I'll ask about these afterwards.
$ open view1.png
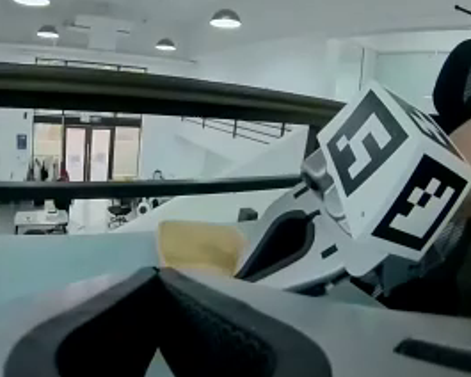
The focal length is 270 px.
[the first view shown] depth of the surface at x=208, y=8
Relative to the camera, the surface at x=208, y=8 sits at a depth of 5.08 m.

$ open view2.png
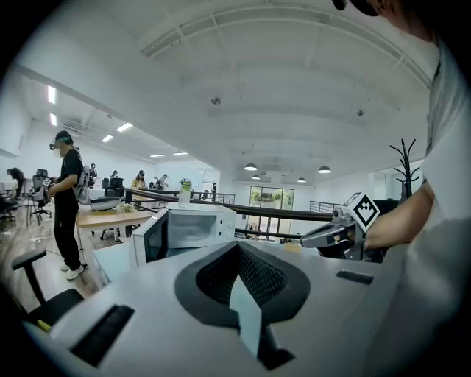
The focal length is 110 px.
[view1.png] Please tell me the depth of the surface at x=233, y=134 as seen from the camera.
The surface at x=233, y=134 appears at a camera distance of 5.57 m.

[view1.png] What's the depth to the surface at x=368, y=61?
In camera coordinates, the surface at x=368, y=61 has a depth of 4.53 m.

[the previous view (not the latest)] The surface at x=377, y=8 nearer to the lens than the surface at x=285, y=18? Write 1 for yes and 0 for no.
1

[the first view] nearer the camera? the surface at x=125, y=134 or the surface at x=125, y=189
In the depth comparison of the surface at x=125, y=134 and the surface at x=125, y=189, the closer one is the surface at x=125, y=189.

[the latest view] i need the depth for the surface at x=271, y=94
The surface at x=271, y=94 has a depth from the camera of 2.25 m.

